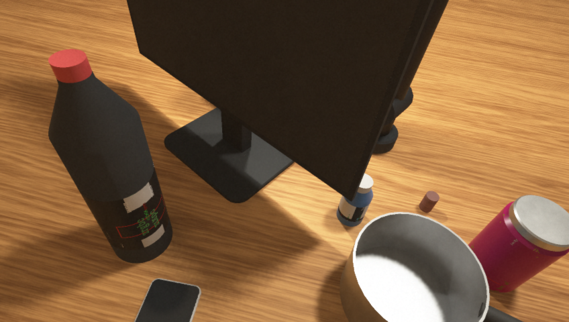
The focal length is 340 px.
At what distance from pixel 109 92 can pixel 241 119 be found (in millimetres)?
257

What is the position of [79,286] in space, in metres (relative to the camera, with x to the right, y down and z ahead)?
(-0.283, 0.173, 0.474)

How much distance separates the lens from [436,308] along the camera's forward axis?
0.493m

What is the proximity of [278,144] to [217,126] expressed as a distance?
20.9cm

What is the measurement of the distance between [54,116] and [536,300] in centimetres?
68.1

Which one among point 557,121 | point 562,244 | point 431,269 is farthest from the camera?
point 557,121

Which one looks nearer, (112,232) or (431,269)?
(112,232)

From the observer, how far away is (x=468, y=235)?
0.586 m

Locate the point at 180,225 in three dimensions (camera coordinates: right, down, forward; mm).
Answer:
(-168, 103, 551)

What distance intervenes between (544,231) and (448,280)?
0.143m

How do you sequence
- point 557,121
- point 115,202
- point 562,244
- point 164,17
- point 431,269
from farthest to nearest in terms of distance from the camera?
point 557,121 → point 164,17 → point 431,269 → point 562,244 → point 115,202

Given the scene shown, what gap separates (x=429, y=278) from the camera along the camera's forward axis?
0.523 metres

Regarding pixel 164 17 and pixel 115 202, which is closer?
pixel 115 202

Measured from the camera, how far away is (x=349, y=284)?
44.5cm

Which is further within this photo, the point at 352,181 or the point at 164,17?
the point at 164,17

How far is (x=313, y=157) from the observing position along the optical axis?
499mm

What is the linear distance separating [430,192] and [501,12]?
1.048 m

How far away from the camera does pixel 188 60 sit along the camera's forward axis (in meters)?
0.590

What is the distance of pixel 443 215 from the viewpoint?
0.612 meters

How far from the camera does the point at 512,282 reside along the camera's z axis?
1.609 ft

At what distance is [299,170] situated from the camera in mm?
652

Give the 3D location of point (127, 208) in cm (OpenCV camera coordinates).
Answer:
(-18.7, 5.6, 40.7)
